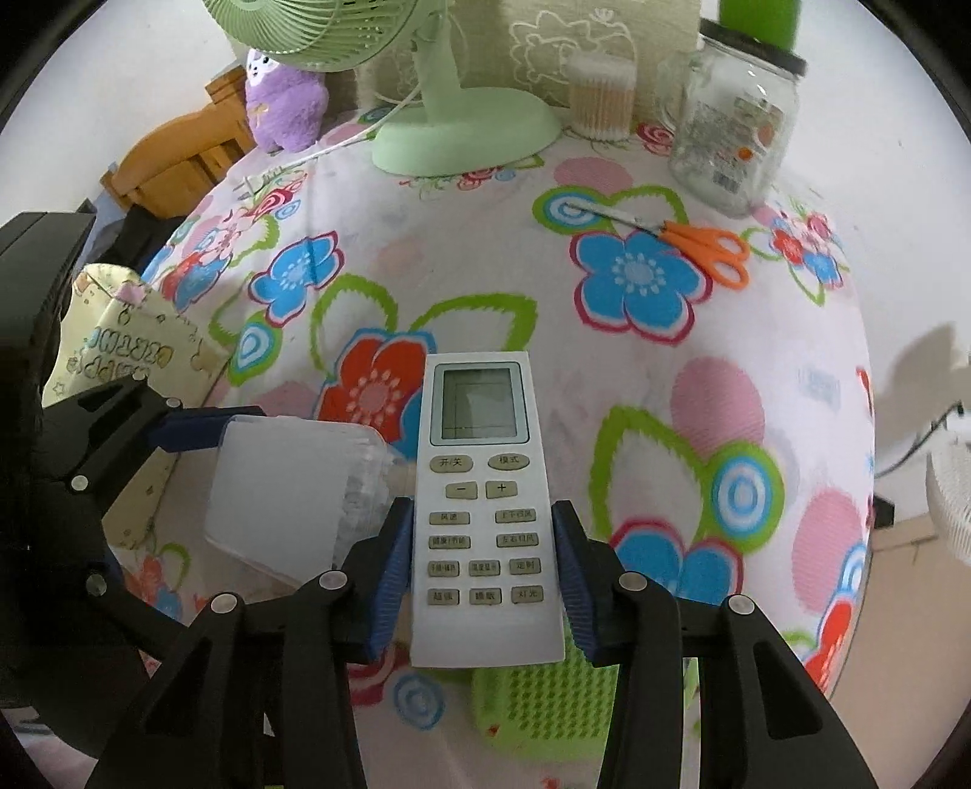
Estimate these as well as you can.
### If a portrait-mode effect kept the foreground crisp and blurred the background, which of the remote or the fan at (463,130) would end up blurrier?
the fan

### Consider two claims. First: the fan is farther from the lens than the remote. Second: the remote is farther from the lens than the fan. Which one is wrong, the second claim or the first claim?
the second claim

